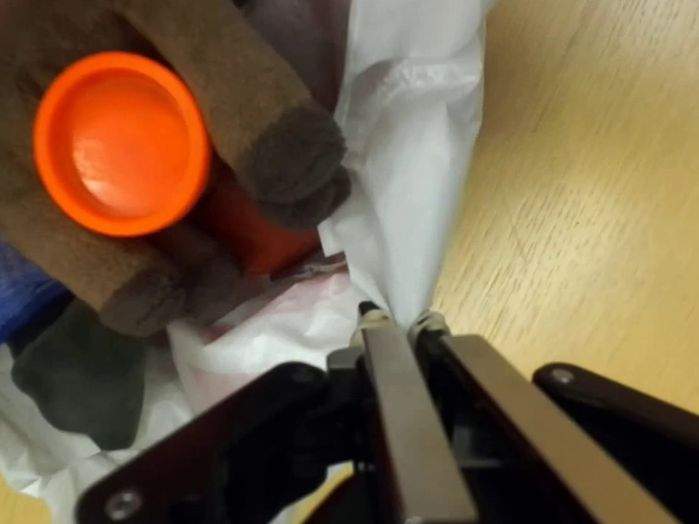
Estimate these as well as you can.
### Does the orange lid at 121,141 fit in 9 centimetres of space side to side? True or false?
true

